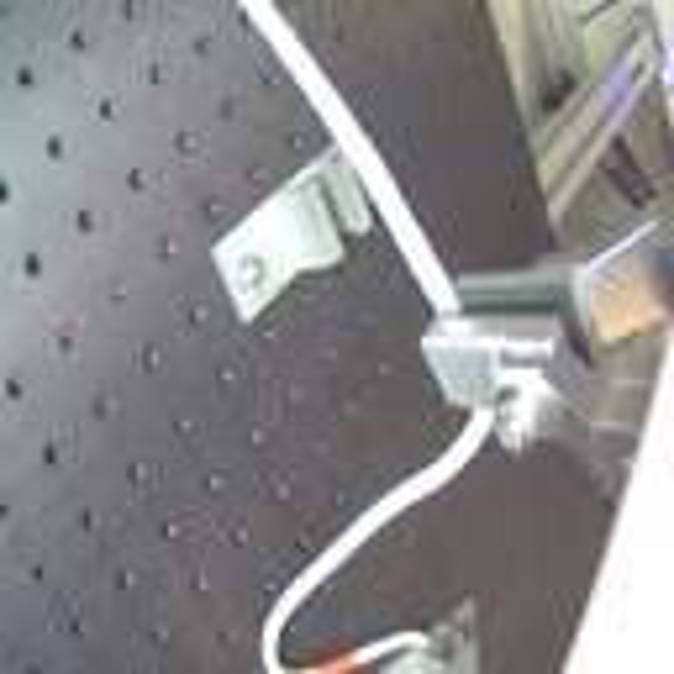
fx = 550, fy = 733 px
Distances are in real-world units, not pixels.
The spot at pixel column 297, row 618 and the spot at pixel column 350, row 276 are 5 inches apart.
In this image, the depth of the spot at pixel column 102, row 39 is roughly 8 inches.
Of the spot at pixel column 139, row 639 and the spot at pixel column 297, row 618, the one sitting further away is the spot at pixel column 297, row 618.
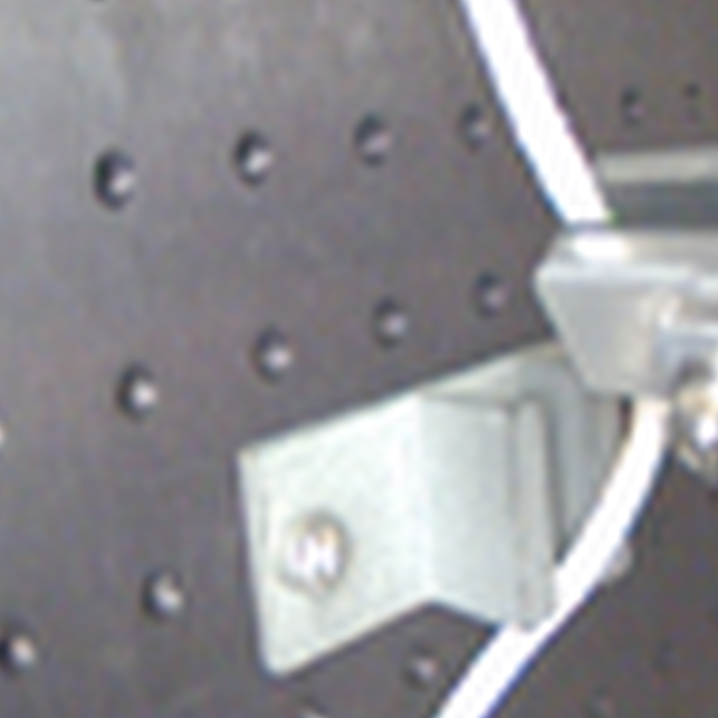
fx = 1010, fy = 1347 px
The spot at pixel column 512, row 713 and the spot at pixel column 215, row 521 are 3 inches apart.
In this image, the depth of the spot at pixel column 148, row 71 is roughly 6 inches.
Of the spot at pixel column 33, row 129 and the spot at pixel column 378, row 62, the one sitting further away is the spot at pixel column 378, row 62.
